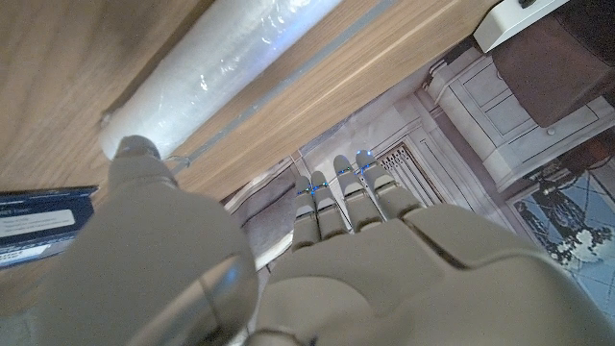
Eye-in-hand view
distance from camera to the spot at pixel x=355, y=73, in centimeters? Roughly 31.1 cm.
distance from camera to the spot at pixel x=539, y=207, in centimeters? Roughly 39.3 cm.
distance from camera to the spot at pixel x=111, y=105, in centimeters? Roughly 16.2 cm.
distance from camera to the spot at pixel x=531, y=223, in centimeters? Roughly 39.8 cm.
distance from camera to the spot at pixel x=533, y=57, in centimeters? Roughly 39.3 cm.
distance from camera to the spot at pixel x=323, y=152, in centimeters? Roughly 53.4 cm.
